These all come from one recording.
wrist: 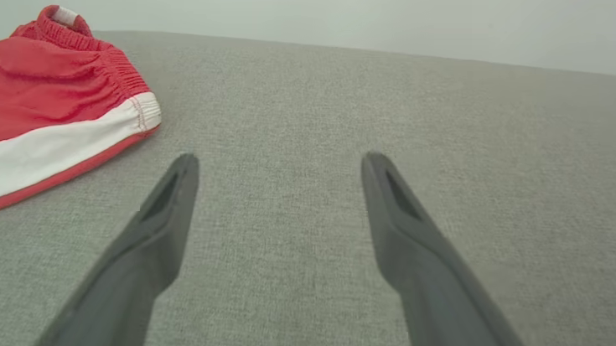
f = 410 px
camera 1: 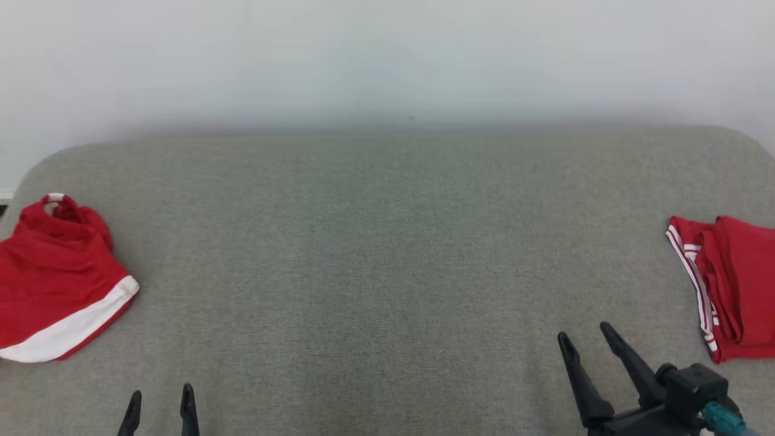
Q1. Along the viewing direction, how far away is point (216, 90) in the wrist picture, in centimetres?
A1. 33.0 centimeters

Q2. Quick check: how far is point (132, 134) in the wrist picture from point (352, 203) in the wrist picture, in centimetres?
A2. 14.5 centimeters

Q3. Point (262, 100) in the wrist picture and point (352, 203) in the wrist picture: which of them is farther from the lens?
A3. point (262, 100) in the wrist picture

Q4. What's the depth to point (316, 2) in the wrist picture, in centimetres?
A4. 58.6 centimeters

